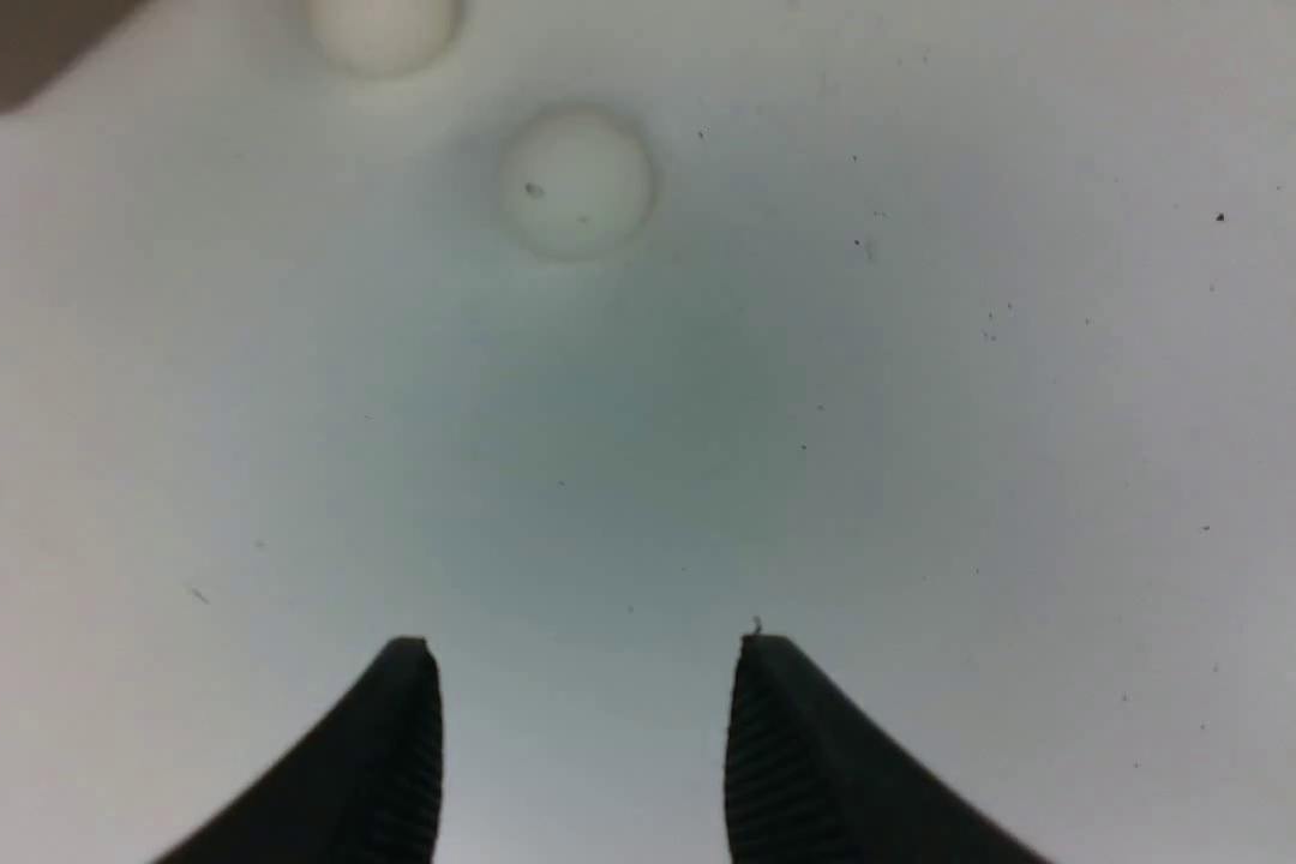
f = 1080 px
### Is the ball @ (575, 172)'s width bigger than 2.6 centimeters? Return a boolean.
true

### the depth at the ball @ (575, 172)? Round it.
That's 10 inches.

